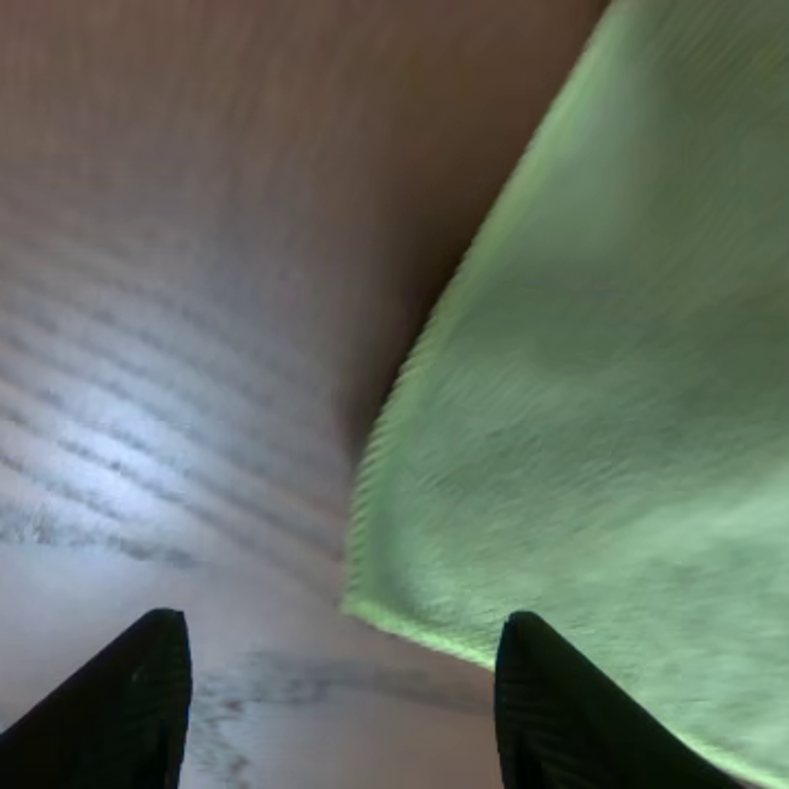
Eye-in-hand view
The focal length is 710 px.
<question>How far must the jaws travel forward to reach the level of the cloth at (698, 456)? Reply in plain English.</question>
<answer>Counting only the direction the gripper points, the cloth is ahead of the jaw tips by 0.055 metres.</answer>
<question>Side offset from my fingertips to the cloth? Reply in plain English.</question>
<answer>The off-center distance of the cloth from the gripper centerline is 0.075 metres right.</answer>
